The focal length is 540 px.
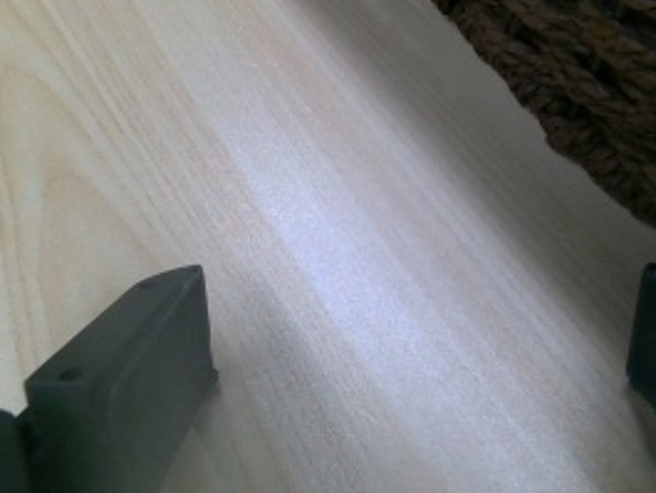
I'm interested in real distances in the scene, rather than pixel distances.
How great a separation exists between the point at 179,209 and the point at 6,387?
1.91 inches

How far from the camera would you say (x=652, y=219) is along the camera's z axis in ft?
0.348

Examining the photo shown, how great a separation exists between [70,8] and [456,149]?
0.393 ft

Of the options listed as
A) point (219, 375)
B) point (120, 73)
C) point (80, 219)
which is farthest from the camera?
point (120, 73)

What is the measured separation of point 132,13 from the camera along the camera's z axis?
161 millimetres

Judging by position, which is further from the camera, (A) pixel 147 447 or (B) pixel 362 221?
(B) pixel 362 221

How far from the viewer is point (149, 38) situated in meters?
0.155

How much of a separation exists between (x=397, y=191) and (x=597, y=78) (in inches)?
1.86

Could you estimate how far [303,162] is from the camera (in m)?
0.129

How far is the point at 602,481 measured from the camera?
0.087m

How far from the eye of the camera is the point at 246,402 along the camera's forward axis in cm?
10.1

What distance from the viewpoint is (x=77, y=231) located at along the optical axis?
123 mm

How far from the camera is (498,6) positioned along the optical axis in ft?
0.402

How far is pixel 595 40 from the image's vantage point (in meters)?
0.101

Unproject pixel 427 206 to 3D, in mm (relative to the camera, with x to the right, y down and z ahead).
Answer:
(22, -9, 119)

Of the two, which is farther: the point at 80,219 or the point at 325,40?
the point at 325,40

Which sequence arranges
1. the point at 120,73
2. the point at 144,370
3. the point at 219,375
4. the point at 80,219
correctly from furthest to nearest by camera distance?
1. the point at 120,73
2. the point at 80,219
3. the point at 219,375
4. the point at 144,370

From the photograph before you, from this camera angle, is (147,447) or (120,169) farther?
(120,169)

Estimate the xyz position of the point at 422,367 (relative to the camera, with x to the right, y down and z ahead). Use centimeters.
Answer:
(1.8, 2.3, 10.1)

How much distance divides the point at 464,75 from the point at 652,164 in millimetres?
55

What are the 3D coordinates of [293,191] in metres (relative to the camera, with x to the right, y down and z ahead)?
(-0.008, -0.012, 0.124)

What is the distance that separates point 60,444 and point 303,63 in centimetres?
11.2

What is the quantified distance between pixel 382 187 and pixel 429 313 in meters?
0.033
